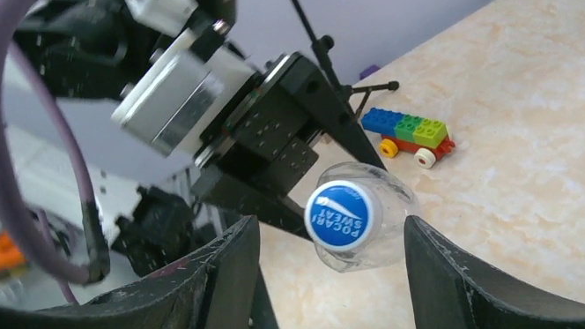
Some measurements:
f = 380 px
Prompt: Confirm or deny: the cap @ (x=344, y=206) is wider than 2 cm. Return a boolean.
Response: true

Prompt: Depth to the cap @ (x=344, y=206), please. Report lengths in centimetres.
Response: 15.4 cm

